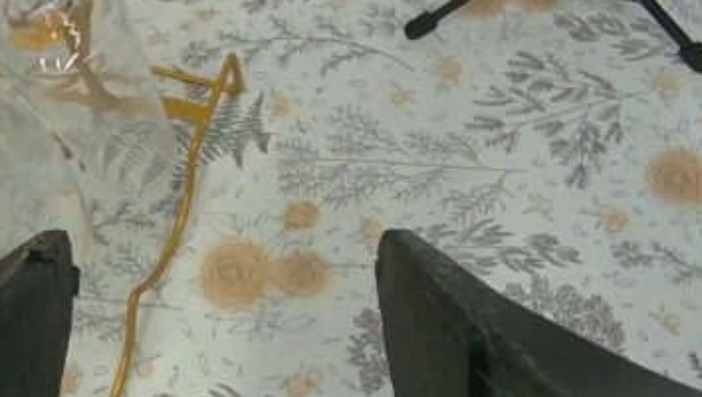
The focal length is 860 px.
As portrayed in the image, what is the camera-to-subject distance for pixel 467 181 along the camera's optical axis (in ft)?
1.818

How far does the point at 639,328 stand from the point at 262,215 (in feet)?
0.742

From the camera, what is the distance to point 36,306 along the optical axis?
11.8 centimetres

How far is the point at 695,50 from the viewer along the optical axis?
0.583 metres

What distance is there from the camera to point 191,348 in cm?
50.0

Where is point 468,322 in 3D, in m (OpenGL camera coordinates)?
(0.013, -0.014, -0.102)

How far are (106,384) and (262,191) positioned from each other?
5.98 inches

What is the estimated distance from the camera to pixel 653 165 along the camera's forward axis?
22.13 inches

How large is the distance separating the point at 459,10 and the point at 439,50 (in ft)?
0.124

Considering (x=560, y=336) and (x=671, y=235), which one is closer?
(x=560, y=336)

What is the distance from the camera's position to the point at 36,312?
11.8cm

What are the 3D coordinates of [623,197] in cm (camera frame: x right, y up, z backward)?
(16.3, 0.2, -55.1)

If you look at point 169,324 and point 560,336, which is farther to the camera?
point 169,324

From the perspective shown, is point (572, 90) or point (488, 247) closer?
point (488, 247)

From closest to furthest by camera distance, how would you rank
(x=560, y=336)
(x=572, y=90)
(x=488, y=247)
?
(x=560, y=336)
(x=488, y=247)
(x=572, y=90)

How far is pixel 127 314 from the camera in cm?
50.3

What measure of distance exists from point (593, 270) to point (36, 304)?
45.2 cm

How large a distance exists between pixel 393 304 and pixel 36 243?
0.057m

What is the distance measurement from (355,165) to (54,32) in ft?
0.870

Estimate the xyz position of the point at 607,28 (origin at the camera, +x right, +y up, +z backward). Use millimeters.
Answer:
(172, 117, -608)

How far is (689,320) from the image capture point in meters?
0.519

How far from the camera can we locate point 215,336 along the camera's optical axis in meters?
0.503

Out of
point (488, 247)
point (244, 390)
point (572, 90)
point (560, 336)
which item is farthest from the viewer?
point (572, 90)
